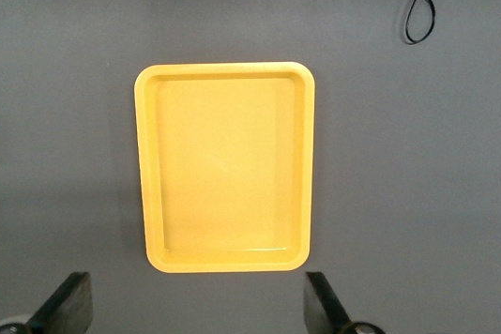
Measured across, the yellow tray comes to 26.3 centimetres.
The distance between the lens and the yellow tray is 57.4 centimetres.
